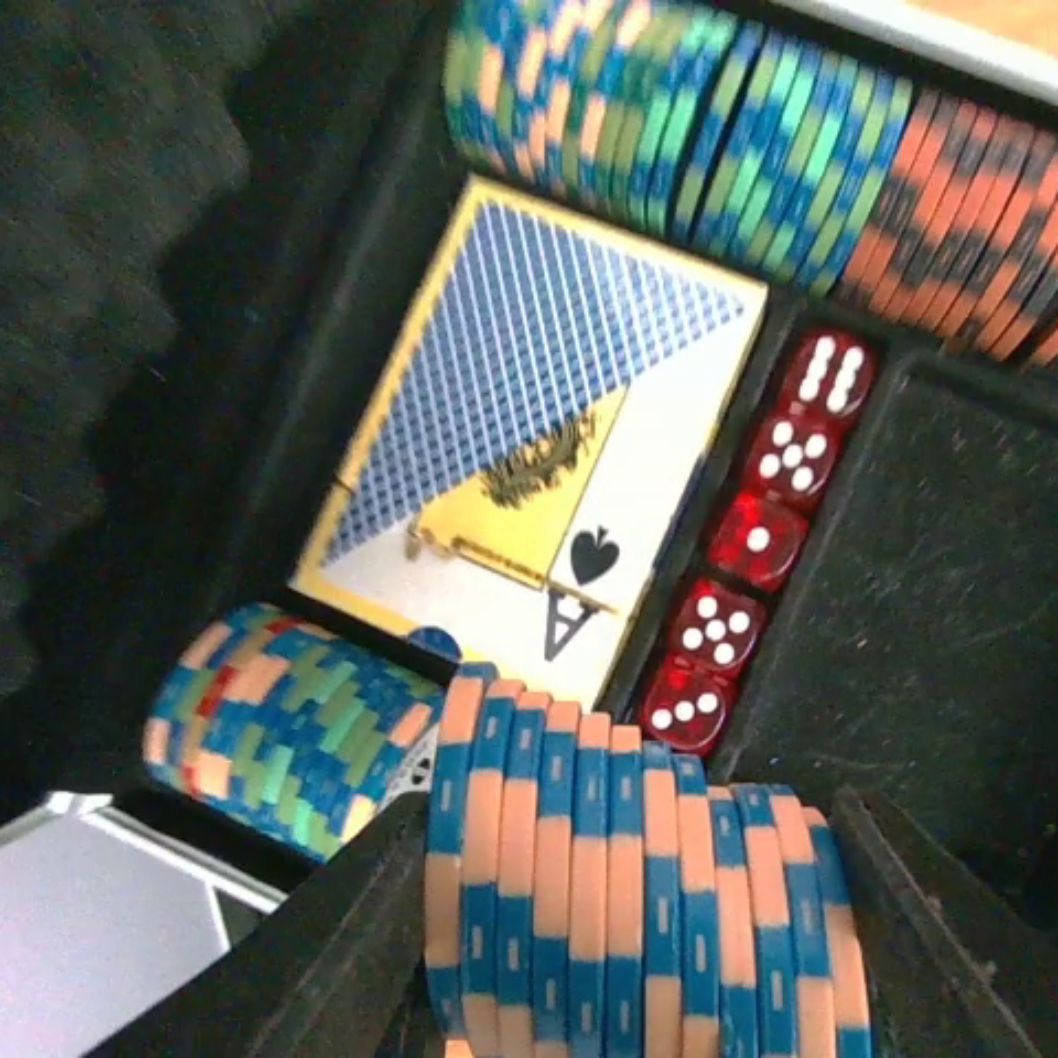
Estimate depth: the card @ 560,373.
(A) 7 inches (B) 3 inches

A

Quick check: the card @ 560,373 wider than 2 inches?
(A) Yes (B) No

A

